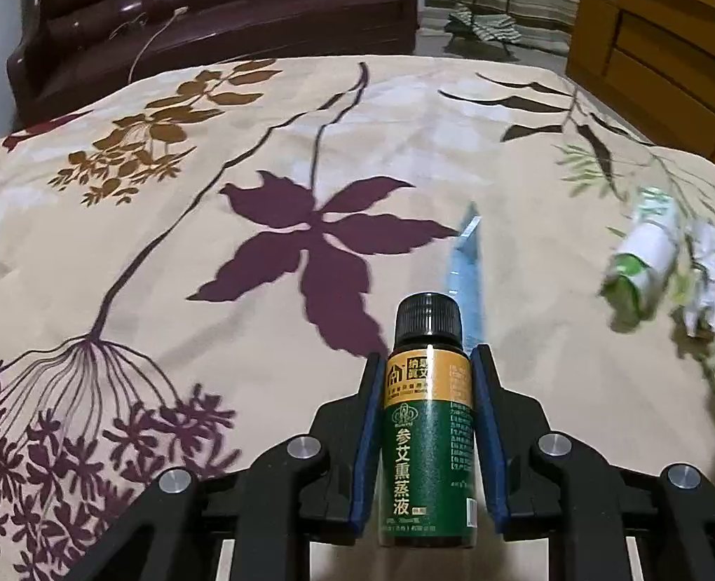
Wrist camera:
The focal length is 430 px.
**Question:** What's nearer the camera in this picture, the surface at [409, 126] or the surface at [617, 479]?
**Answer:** the surface at [617, 479]

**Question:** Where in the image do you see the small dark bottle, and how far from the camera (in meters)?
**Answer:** [427, 419], 0.098 m

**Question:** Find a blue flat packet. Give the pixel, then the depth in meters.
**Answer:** [467, 279], 0.177 m

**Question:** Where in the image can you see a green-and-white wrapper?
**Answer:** [643, 265]

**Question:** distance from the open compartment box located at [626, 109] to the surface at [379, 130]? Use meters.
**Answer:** no open compartment box in view

